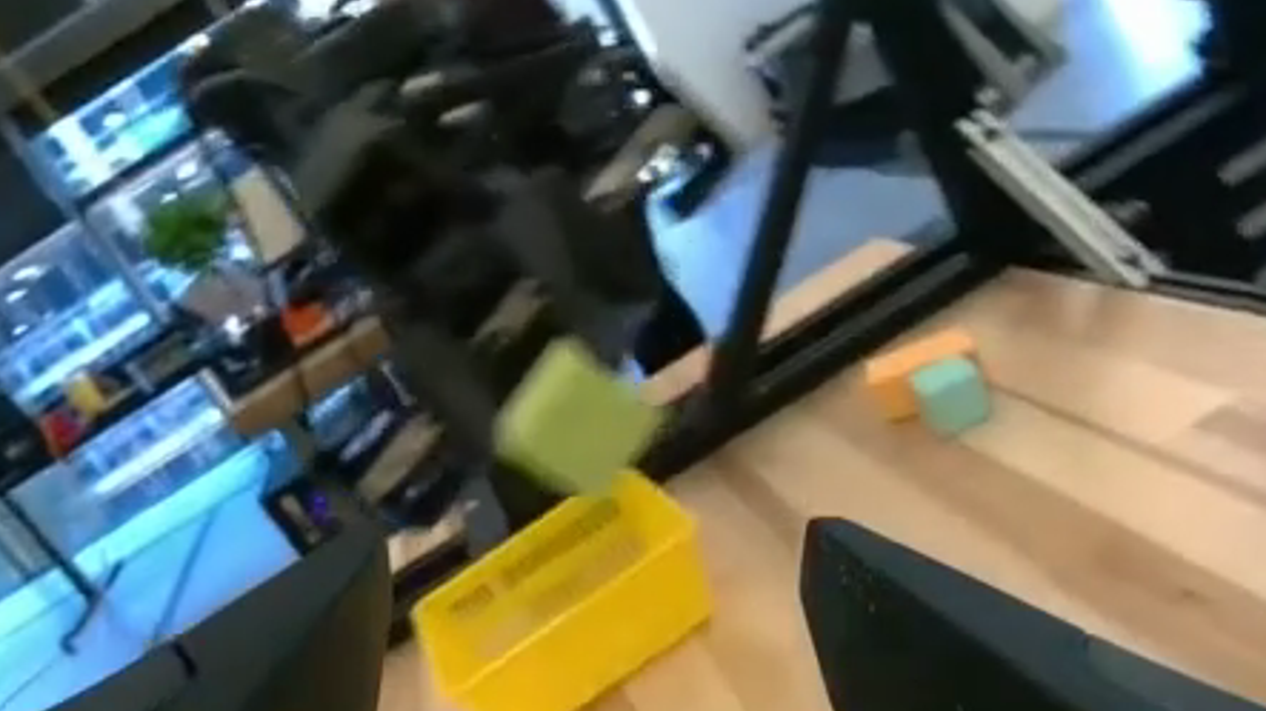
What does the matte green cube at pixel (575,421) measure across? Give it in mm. 36 mm.
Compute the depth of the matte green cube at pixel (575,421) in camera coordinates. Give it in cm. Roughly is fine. 25 cm.
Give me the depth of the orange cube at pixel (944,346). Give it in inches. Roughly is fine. 21 in.
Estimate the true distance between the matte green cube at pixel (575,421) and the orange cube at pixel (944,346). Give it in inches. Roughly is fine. 14 in.
